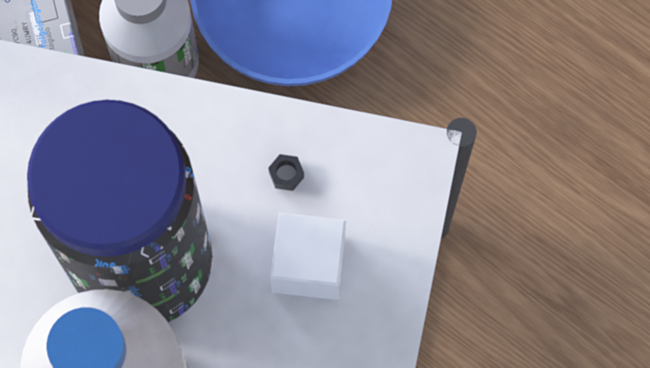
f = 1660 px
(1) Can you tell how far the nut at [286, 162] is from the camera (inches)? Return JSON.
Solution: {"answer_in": 33.2}
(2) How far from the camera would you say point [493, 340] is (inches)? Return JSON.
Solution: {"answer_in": 39.9}
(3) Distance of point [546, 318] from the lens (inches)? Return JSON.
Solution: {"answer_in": 40.0}
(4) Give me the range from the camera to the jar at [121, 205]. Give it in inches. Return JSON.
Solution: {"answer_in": 26.8}
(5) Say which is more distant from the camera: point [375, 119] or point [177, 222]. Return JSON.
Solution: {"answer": "point [375, 119]"}
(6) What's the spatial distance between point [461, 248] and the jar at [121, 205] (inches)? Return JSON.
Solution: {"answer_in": 15.3}
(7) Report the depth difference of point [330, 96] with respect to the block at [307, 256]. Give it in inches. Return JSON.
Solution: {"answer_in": 10.2}
